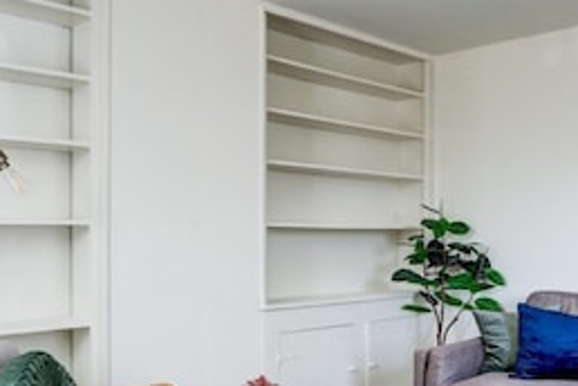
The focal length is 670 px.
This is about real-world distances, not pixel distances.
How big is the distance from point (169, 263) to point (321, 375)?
1.12 meters

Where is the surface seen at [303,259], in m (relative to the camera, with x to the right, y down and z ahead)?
(0.12, 0.43, 4.33)

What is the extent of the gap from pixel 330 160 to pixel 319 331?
45.6 inches

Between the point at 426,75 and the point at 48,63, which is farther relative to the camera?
the point at 426,75

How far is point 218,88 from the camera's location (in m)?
3.69

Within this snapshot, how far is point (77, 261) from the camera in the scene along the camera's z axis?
11.2ft

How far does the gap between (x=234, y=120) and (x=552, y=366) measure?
6.85 feet

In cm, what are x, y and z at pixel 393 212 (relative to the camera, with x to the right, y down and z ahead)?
(76, 14, 475)

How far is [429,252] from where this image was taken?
4180 mm

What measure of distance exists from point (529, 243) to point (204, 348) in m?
2.03

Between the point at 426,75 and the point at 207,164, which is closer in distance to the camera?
the point at 207,164

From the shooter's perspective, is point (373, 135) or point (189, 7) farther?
point (373, 135)

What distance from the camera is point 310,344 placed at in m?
3.88

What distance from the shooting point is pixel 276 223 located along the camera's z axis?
12.7 ft

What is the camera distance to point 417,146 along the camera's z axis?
470 cm

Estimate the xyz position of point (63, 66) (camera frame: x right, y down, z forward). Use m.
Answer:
(-1.00, -0.58, 3.54)

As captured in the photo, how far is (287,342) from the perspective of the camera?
3797 mm

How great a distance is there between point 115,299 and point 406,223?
6.93 feet

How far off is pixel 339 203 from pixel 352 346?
99 centimetres

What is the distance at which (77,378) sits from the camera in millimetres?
3361

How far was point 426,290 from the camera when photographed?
4261mm
